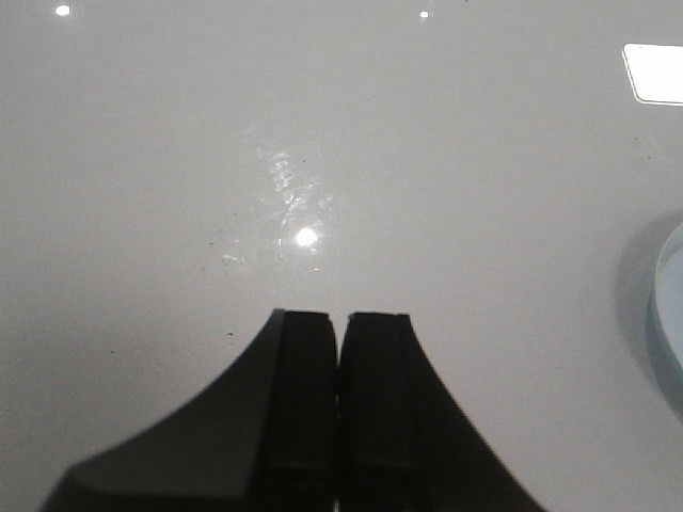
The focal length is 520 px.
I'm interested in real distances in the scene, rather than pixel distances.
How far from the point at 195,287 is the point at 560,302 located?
24.7 centimetres

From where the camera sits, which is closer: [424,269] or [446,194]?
[424,269]

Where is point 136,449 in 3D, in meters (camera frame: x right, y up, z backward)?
(-0.027, -0.028, -0.069)

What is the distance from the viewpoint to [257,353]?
96 mm

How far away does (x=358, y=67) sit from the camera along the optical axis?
466mm

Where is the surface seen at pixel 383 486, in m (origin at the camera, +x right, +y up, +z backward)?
(0.005, -0.034, -0.070)

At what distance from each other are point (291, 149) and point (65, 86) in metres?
0.202

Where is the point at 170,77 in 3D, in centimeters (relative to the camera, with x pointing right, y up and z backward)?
(-14.8, 13.3, -45.3)

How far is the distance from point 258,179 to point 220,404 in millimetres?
330

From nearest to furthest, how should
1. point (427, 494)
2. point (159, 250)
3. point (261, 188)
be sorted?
point (427, 494)
point (159, 250)
point (261, 188)

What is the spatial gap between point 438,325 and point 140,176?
24.5 centimetres

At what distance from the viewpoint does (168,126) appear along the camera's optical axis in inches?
16.72

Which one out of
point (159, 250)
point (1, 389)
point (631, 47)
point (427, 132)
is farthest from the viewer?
point (631, 47)

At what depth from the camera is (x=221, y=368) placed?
0.326 meters

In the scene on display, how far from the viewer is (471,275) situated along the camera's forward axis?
1.196ft

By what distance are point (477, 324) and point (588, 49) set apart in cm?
30.3

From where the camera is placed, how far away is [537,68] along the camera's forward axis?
472mm

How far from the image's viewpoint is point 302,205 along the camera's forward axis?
0.390 meters

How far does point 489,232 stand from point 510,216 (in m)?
0.023

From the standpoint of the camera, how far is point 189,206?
1.266 feet

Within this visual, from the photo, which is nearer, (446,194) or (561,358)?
(561,358)

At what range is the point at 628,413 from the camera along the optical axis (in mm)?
321
